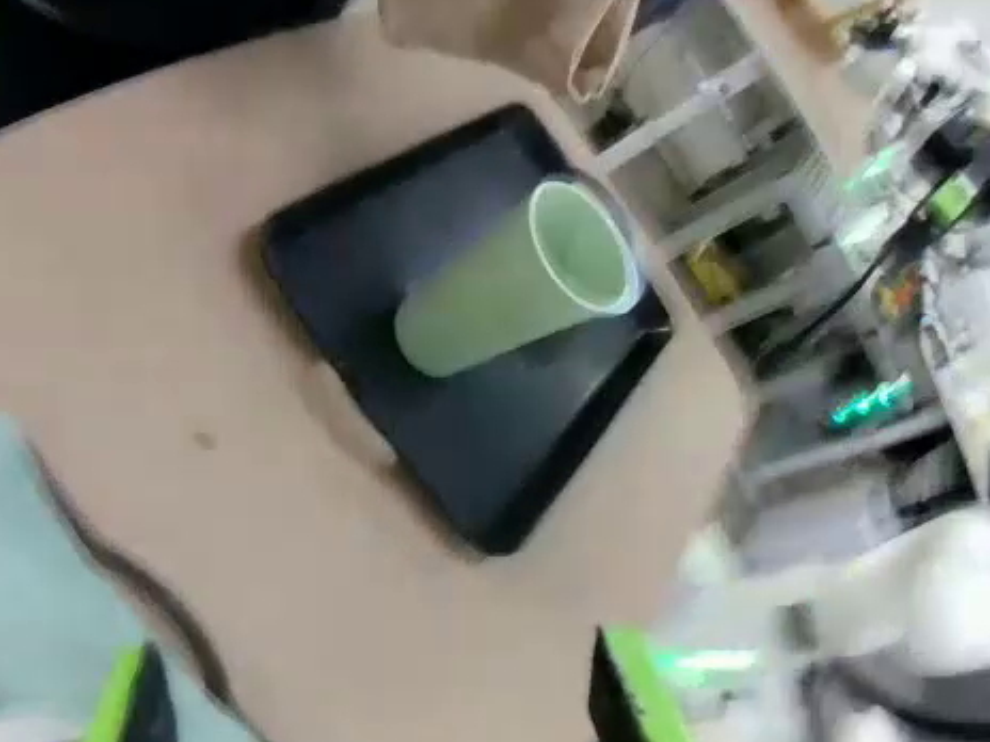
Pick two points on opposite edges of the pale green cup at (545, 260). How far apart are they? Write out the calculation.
True size ≈ 16.9 cm
Endpoints: (397, 314), (626, 232)
Apparent size = sqrt((626 - 397)^2 + (314 - 232)^2) = 243 px
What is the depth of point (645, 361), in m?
0.721
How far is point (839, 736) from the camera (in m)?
1.003
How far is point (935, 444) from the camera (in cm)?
217.6
